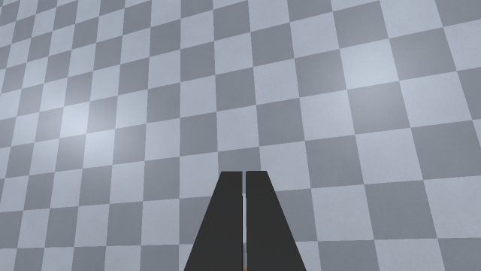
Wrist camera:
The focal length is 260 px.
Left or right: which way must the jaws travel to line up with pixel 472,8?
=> right
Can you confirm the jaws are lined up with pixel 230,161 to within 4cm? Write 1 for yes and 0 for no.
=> 1
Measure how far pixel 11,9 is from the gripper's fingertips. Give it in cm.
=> 26.8cm
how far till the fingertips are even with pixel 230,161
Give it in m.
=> 0.045m
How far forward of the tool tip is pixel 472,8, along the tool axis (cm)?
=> 6.8cm
